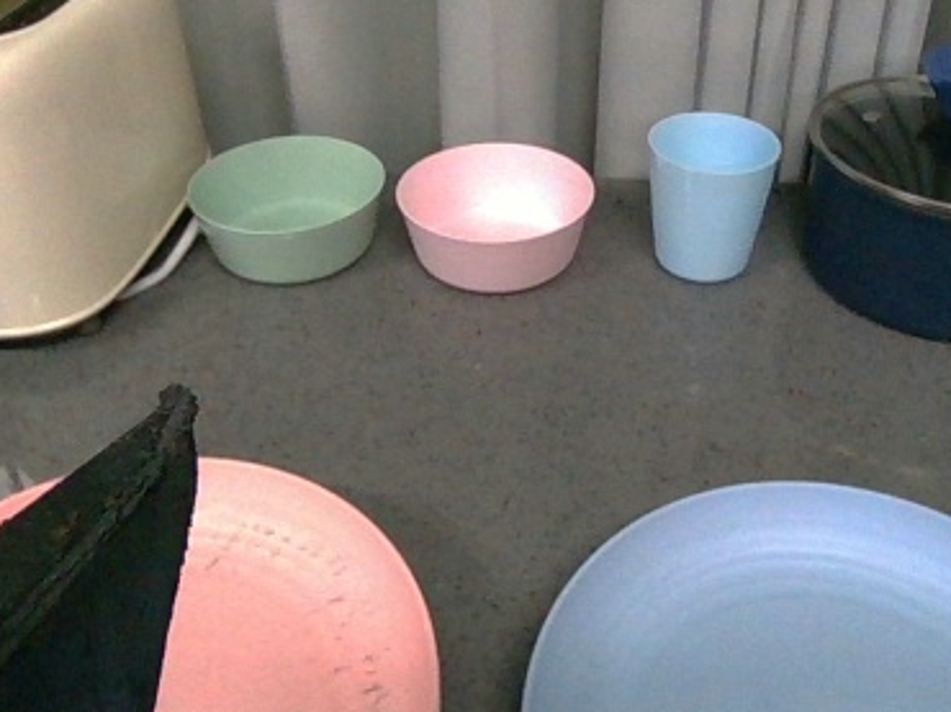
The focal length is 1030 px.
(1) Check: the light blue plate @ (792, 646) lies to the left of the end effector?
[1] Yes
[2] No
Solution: 2
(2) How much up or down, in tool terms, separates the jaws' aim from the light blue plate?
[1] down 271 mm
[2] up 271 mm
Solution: 1
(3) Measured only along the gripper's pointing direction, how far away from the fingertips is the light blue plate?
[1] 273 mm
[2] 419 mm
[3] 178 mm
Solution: 3
